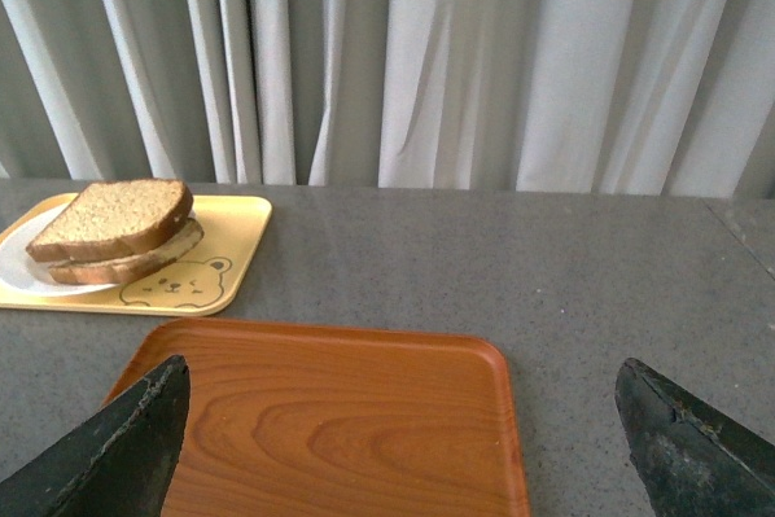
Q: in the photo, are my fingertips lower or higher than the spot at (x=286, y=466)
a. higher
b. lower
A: a
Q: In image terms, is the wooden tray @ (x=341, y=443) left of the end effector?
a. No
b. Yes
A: b
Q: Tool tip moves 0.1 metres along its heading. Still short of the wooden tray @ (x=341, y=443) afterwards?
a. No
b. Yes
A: b
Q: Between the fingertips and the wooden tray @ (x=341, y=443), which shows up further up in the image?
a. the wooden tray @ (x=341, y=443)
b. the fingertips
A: b
